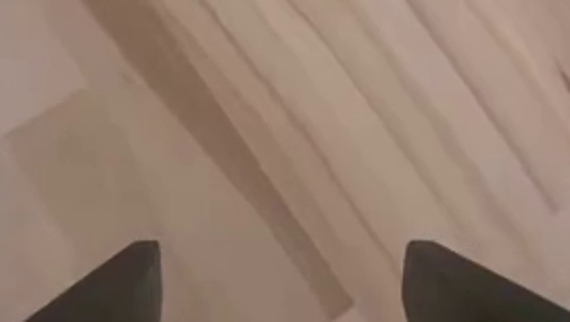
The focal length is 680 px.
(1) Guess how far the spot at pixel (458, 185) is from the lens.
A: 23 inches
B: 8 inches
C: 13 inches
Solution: C
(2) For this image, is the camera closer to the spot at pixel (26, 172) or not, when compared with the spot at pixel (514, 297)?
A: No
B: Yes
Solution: A
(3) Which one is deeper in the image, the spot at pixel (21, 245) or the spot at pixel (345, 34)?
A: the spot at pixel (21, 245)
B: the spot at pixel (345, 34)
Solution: B
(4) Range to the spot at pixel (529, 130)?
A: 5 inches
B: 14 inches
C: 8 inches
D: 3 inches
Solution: B
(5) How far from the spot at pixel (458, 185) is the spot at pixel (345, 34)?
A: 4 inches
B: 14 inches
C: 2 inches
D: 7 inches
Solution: A
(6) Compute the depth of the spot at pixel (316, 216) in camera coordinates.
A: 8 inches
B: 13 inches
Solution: B
